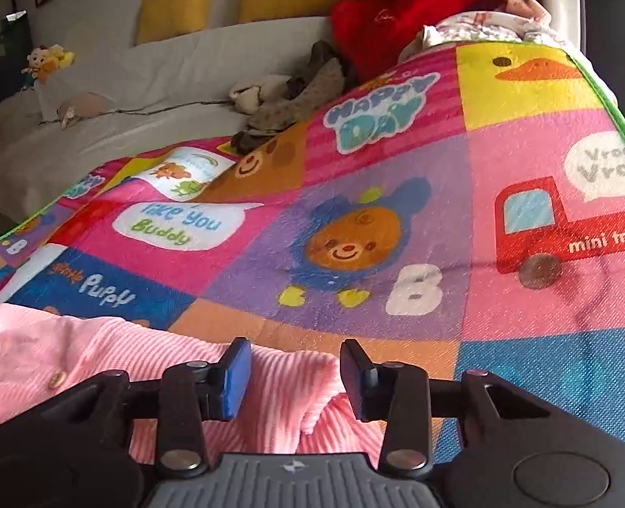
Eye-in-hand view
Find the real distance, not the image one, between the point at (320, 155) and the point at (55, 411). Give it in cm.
Approximately 39.5 centimeters
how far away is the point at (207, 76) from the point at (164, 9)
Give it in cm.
Approximately 47.4 centimeters
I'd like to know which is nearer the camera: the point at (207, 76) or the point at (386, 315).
The point at (386, 315)
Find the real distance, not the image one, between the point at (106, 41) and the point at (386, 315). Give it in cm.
Approximately 203.2 centimeters
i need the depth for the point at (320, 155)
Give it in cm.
Approximately 42.3 centimeters
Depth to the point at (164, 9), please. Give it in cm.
Approximately 125.6 centimeters
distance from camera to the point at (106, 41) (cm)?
Approximately 152.3 centimeters
